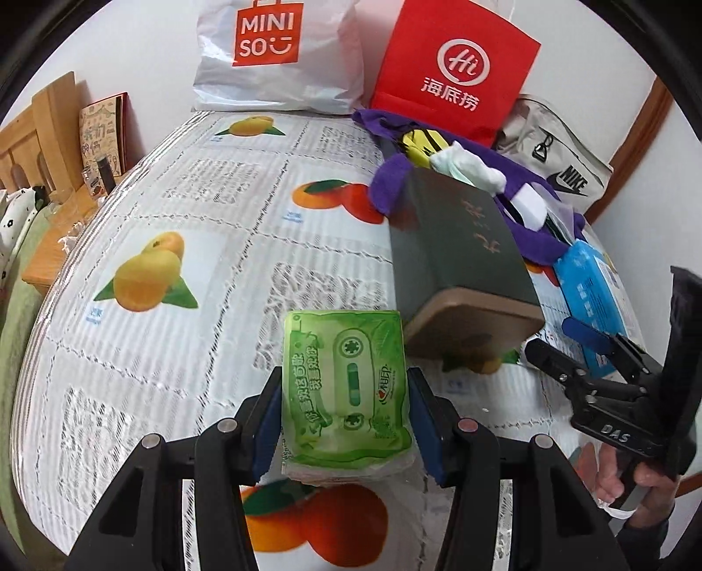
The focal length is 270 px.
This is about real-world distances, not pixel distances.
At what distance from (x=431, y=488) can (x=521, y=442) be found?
7.8 centimetres

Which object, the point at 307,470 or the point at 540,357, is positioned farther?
the point at 540,357

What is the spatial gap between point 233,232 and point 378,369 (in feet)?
0.473

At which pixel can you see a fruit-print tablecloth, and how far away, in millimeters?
[176, 220], 174 millimeters

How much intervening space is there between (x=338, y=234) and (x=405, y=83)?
1.062 ft

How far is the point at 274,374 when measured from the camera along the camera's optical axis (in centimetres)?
10.7

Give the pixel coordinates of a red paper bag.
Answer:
[456,70]

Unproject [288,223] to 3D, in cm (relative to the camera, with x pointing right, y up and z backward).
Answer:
(-4.5, 6.2, -19.7)

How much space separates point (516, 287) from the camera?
0.429 feet

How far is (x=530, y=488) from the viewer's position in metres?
0.049

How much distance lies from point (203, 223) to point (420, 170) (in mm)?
167

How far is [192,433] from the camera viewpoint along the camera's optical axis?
111 millimetres

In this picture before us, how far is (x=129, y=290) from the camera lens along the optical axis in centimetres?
13.8

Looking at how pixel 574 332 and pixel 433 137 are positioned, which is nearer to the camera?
pixel 574 332

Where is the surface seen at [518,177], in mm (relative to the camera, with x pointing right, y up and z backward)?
(297, 222, -359)

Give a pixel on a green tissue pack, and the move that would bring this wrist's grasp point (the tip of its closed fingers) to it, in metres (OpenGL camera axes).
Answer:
[347,391], offset (0.000, 0.001, 0.027)

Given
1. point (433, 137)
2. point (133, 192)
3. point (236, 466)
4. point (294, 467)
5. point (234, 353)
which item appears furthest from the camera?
point (433, 137)

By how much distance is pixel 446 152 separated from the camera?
21.0cm

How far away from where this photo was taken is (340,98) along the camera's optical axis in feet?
0.984

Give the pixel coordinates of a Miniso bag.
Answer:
(272, 53)

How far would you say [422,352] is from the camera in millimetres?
158
